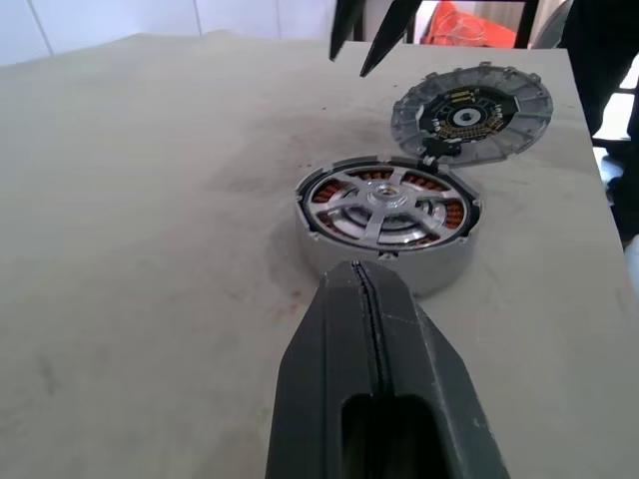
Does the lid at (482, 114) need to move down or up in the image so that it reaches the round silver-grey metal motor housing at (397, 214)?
down
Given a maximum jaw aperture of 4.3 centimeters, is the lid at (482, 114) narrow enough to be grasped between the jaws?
No
